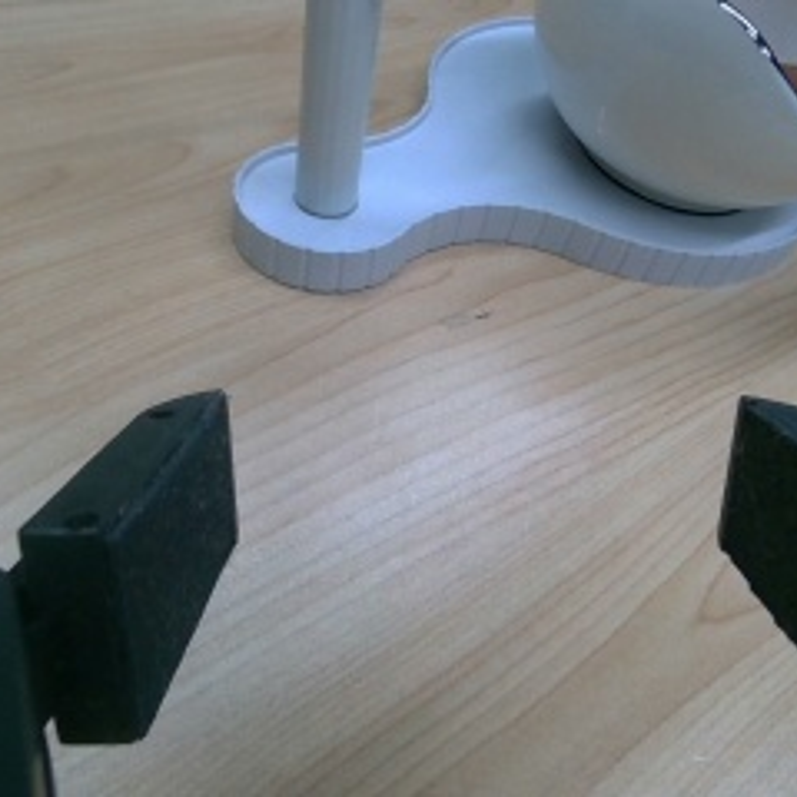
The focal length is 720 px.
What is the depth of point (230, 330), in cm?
20.9
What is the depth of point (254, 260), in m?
0.223
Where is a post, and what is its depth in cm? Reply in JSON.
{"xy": [330, 101], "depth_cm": 19.8}
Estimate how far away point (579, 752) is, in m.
0.155
